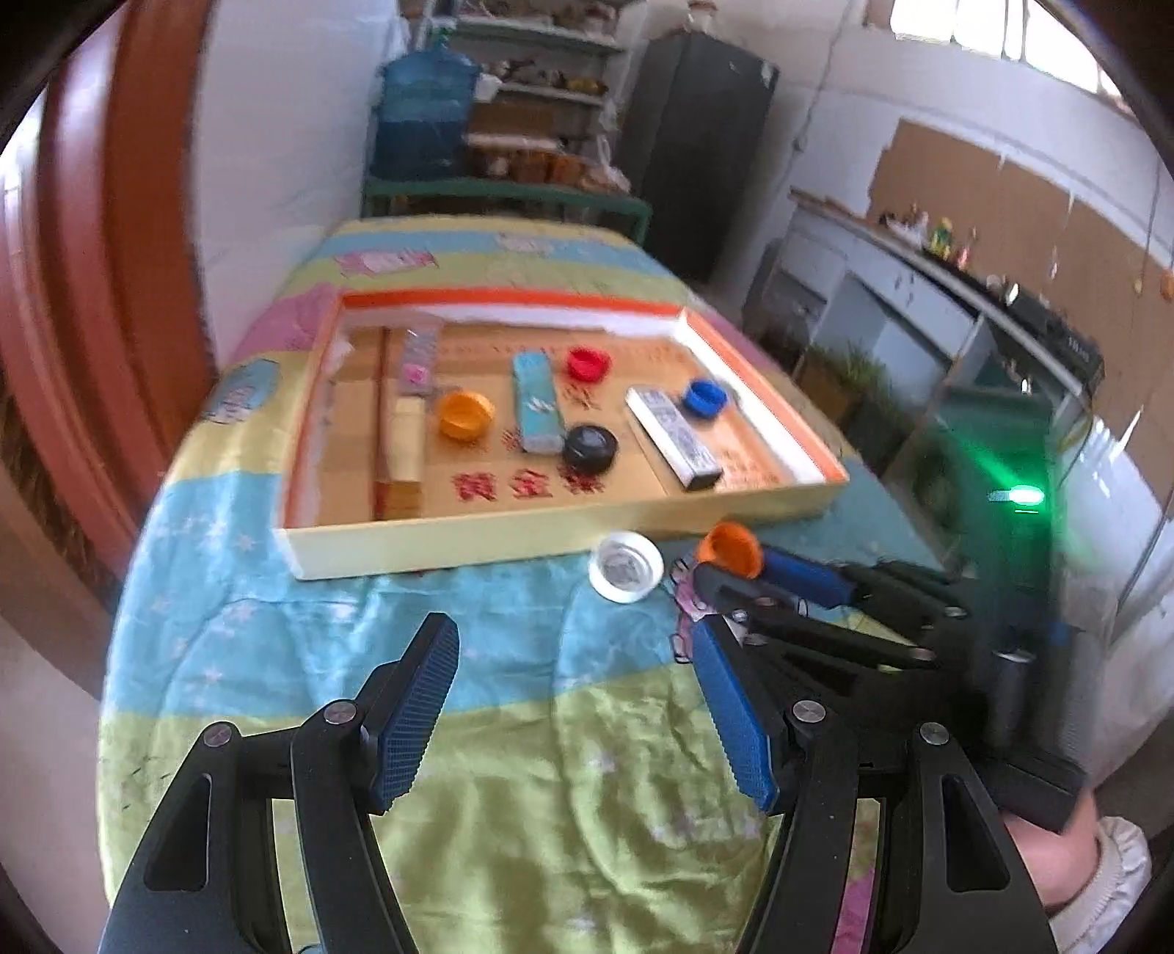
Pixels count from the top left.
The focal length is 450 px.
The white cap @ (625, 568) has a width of 3 centimetres.
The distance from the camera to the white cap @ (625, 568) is 20 centimetres.
